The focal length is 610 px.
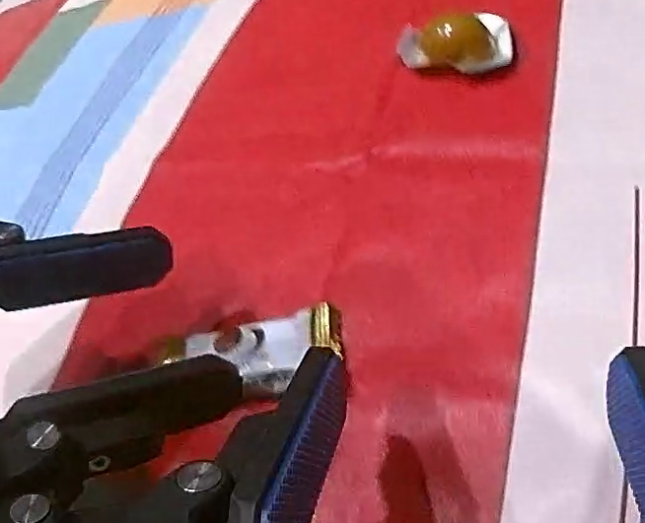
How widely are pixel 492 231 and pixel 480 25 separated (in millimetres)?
83

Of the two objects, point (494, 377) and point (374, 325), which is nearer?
point (494, 377)

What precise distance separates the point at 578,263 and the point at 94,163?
0.213 meters

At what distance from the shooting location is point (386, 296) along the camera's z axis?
0.170 metres

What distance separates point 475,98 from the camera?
199 millimetres

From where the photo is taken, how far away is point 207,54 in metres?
0.280

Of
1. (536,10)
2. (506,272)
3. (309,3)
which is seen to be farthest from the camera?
(309,3)

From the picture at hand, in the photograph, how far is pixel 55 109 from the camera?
1.027ft

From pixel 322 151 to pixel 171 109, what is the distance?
0.092 metres

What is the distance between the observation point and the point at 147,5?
346 millimetres

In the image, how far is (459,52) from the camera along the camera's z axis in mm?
200

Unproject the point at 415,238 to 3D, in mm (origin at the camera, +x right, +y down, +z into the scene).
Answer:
(27, -7, 176)

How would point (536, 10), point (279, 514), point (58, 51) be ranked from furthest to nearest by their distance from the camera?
point (58, 51)
point (536, 10)
point (279, 514)

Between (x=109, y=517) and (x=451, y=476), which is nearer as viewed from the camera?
(x=109, y=517)

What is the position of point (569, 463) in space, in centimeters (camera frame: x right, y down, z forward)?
(5.4, 4.8, 12.6)

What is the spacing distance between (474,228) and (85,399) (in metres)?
0.114

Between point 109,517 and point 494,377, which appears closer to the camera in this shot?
point 109,517

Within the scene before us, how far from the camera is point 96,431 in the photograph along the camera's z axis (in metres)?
0.118

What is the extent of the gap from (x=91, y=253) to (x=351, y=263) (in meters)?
0.076

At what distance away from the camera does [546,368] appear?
0.140 m

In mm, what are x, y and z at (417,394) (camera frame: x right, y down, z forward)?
(23, 34, 151)

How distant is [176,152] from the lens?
24.4 centimetres

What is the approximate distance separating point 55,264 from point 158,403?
0.175 feet
